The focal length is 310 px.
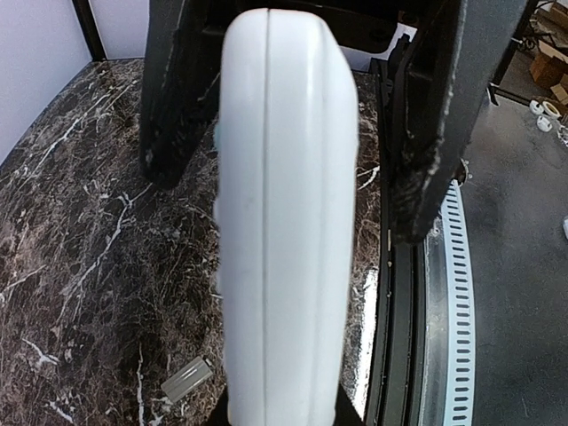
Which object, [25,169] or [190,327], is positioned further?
[25,169]

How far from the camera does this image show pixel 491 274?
0.32 meters

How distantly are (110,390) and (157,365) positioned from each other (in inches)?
2.55

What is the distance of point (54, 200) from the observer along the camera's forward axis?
1.270ft

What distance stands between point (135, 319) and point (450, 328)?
352mm

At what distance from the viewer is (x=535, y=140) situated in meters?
0.47

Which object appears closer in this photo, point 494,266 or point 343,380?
point 343,380

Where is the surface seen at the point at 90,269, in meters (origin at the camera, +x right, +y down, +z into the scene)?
(-0.232, 0.069, 0.329)

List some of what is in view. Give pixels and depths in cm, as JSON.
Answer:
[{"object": "remote", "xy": [284, 284], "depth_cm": 3.9}]

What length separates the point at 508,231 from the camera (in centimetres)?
35.5

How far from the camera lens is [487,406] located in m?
0.23

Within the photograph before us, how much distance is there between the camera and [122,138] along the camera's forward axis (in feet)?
1.49

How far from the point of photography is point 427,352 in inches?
10.80

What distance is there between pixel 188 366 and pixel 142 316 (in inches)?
3.06

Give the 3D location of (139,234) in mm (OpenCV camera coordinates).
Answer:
(-172, 26, 357)

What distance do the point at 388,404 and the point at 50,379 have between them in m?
0.37

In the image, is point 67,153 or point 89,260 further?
point 67,153

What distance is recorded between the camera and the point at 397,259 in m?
0.34
